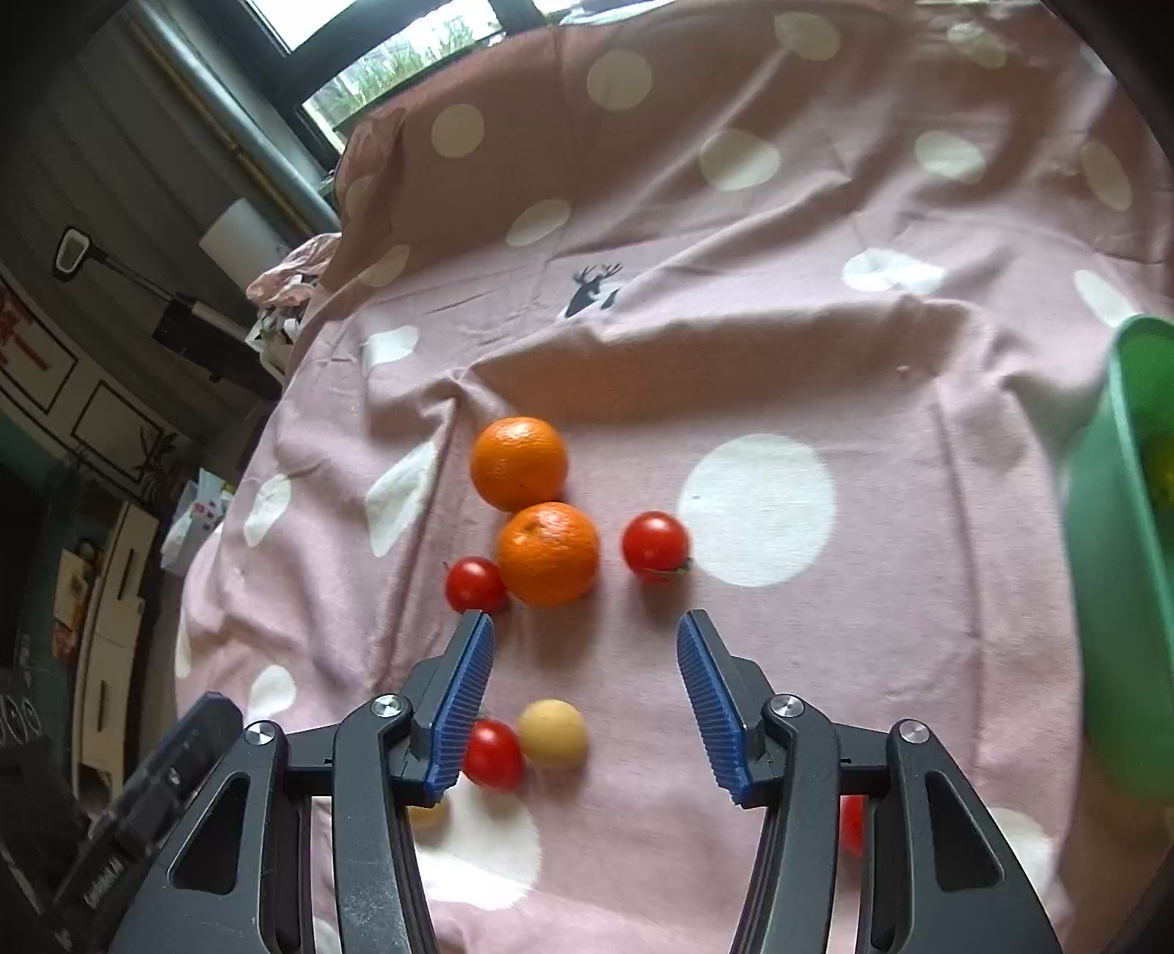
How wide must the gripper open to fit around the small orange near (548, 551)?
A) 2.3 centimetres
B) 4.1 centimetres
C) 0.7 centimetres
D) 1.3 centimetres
B) 4.1 centimetres
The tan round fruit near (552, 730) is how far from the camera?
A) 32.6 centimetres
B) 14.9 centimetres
B) 14.9 centimetres
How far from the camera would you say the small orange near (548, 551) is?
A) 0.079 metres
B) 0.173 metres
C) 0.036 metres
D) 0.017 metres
B) 0.173 metres
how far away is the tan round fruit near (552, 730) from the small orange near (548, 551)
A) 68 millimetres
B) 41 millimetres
A) 68 millimetres
